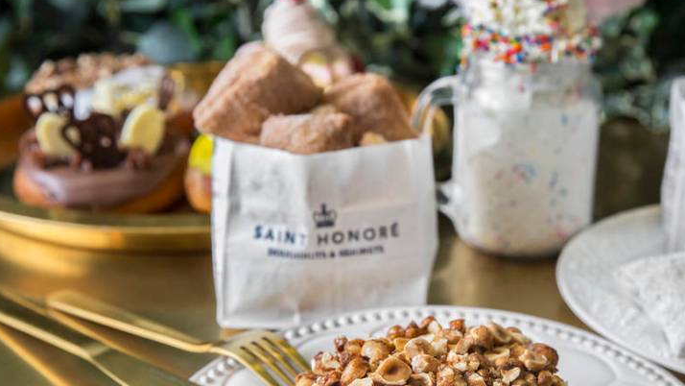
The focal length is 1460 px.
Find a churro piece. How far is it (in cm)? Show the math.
Location: (254, 94)
Edge pixels: (195, 119), (304, 74)
Apparent size = √((304 - 195)² + (119 - 74)²) = 118 px
Actual size ≈ 5.6 cm
Depth = focal length × actual size / apparent size = 1460 × 5.6 / 118 = 69.3 cm
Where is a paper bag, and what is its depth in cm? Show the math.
Location: (320, 229)
Edge pixels: (213, 251), (434, 210)
Apparent size = √((434 - 213)² + (251 - 210)²) = 225 px
Actual size ≈ 10.6 cm
Depth = focal length × actual size / apparent size = 1460 × 10.6 / 225 = 68.8 cm
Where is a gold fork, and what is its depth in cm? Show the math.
Location: (235, 347)
Edge pixels: (47, 297), (308, 370)
Apparent size = √((308 - 47)² + (370 - 297)²) = 271 px
Actual size ≈ 12.0 cm
Depth = focal length × actual size / apparent size = 1460 × 12.0 / 271 = 64.6 cm
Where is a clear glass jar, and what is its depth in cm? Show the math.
Location: (519, 154)
Edge pixels: (519, 255), (521, 65)
Apparent size = √((521 - 519)² + (255 - 65)²) = 190 px
Actual size ≈ 9.7 cm
Depth = focal length × actual size / apparent size = 1460 × 9.7 / 190 = 74.5 cm
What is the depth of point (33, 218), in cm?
76.2
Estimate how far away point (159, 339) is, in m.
0.675
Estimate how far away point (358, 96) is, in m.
0.714
